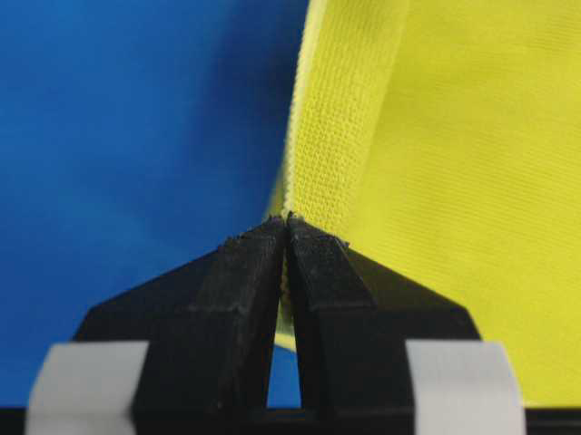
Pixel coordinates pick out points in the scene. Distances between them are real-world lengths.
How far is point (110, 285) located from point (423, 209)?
129 mm

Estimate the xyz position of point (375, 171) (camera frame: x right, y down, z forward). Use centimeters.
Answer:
(3.7, -1.7, 22.7)

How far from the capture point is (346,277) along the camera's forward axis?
0.097 m

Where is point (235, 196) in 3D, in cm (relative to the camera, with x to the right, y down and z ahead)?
(-1.8, -0.7, 23.9)

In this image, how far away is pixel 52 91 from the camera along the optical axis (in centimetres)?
25.0

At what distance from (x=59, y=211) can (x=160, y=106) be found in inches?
2.42

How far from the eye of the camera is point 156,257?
237 millimetres

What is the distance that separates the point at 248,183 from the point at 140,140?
5.0cm

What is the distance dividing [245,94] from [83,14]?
83 millimetres

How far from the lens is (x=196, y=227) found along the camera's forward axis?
0.780 feet

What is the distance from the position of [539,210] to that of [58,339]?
0.641 feet

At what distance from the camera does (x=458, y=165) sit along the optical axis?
0.223 meters

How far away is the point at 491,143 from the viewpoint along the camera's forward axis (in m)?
0.223

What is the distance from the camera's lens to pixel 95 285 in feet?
0.775

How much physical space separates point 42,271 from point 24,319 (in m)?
0.021

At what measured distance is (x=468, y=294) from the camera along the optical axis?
216mm

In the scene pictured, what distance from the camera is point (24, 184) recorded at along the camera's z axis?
244 millimetres

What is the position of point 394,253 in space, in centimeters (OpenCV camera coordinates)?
(4.4, 1.5, 22.1)
